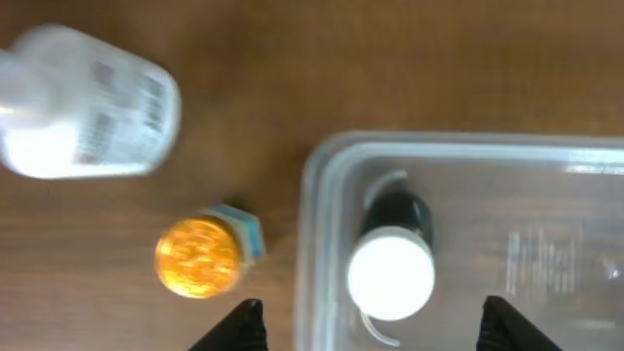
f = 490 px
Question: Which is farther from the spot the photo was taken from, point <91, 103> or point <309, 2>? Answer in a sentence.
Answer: That's point <309, 2>.

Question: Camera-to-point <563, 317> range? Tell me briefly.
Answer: Somewhere near 26.5 cm.

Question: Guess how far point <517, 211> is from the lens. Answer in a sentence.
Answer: The depth is 26.8 cm.

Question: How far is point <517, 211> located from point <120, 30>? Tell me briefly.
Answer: Around 25.9 cm, point to point.

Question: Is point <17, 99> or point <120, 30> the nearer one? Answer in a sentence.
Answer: The nearer one is point <17, 99>.

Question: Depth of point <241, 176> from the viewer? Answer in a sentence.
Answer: It's roughly 29.4 cm from the lens.

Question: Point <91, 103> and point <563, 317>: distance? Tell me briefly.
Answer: roughly 26.6 cm

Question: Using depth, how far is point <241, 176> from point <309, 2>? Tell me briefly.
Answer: Around 11.1 cm, point to point.

